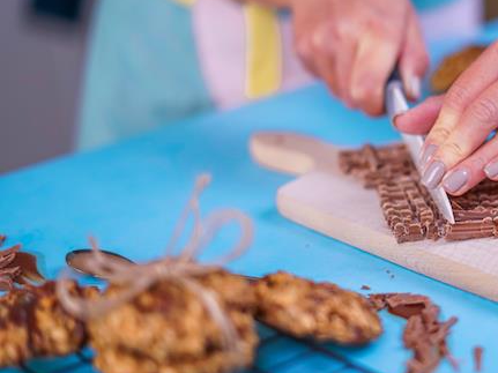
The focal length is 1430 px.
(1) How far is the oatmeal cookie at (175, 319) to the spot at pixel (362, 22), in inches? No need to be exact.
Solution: approximately 14 inches
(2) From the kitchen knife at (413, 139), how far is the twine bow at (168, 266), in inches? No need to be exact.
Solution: approximately 10 inches
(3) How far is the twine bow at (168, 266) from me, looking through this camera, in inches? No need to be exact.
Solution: approximately 28 inches
